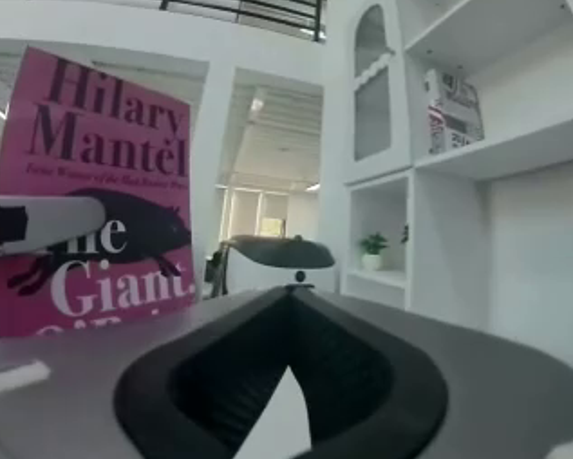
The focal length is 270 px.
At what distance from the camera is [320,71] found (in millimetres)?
2038

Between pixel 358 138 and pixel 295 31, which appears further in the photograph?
pixel 295 31

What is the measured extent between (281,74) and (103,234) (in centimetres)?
216.8

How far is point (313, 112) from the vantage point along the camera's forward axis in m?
2.802

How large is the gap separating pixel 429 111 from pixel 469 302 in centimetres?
48.7

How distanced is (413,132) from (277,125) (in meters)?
2.910

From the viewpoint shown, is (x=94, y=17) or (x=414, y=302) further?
(x=94, y=17)

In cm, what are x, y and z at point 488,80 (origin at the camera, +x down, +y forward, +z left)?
(-37.6, 55.9, -56.2)

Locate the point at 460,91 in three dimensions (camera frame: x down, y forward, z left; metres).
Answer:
(-0.341, 0.575, -0.463)

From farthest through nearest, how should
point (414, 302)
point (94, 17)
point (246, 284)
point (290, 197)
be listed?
1. point (290, 197)
2. point (94, 17)
3. point (246, 284)
4. point (414, 302)

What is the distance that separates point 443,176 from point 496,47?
14.47 inches

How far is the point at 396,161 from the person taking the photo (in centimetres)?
59.4

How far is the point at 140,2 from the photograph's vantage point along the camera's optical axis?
1779 millimetres

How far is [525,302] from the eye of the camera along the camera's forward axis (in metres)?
0.527

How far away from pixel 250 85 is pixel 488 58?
2.099m

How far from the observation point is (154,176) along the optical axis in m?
0.219

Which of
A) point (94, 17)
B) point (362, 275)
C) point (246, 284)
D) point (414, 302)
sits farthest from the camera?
point (94, 17)

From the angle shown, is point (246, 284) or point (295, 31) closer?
point (246, 284)

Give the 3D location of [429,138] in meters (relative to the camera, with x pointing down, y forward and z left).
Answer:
(-0.204, 0.575, -0.343)

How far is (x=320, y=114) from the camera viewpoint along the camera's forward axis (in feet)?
9.272

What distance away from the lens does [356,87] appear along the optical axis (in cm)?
76.5

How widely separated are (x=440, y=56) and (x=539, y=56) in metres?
0.256

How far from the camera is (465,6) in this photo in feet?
1.232
